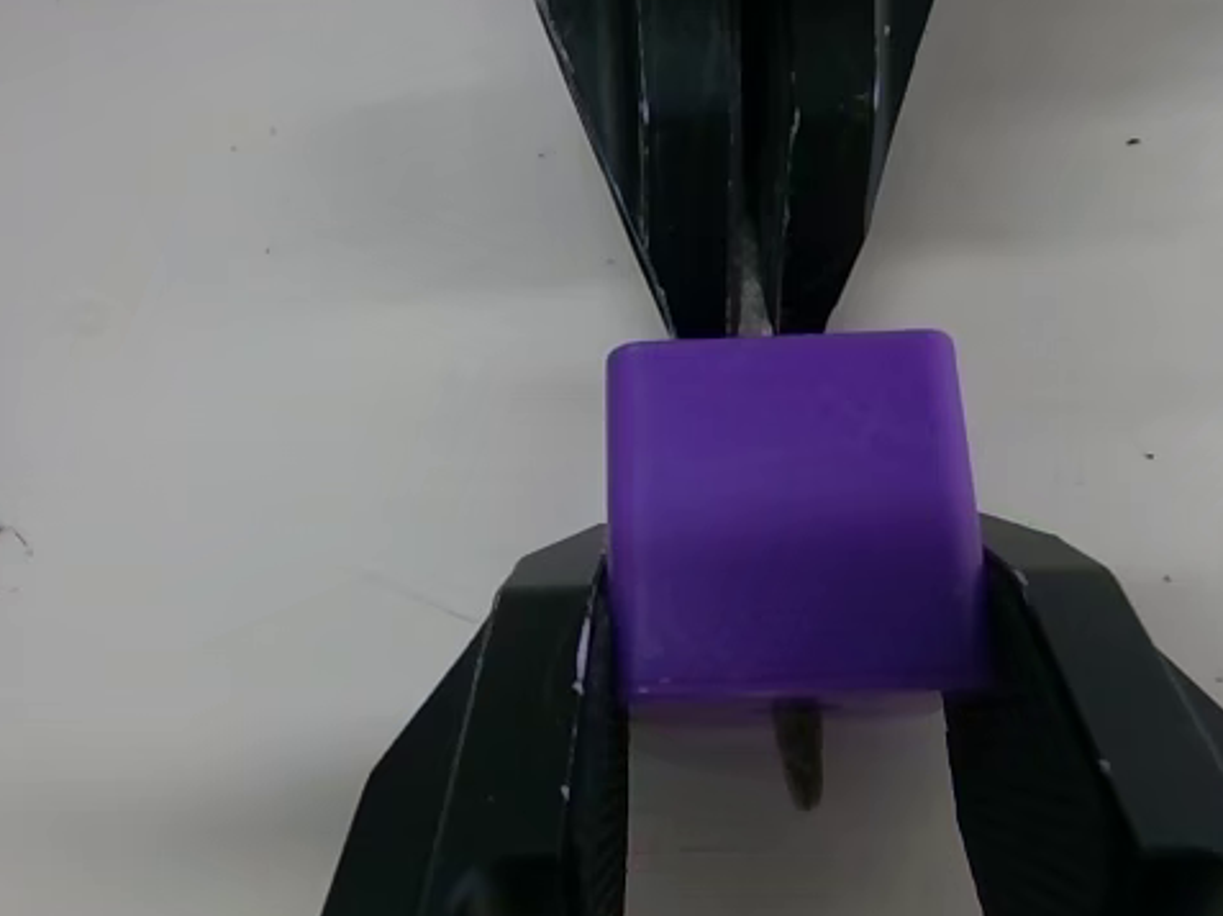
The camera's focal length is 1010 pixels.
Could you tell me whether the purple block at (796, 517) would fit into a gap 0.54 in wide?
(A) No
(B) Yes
(A)
